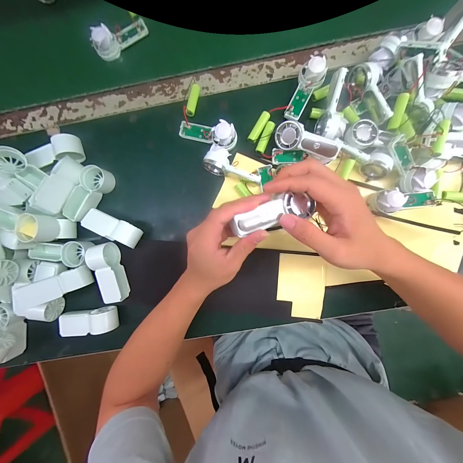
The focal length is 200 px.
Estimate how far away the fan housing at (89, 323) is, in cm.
33.9
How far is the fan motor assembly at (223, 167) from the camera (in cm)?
31.9
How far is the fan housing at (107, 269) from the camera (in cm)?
32.7
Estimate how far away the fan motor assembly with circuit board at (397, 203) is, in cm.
30.7
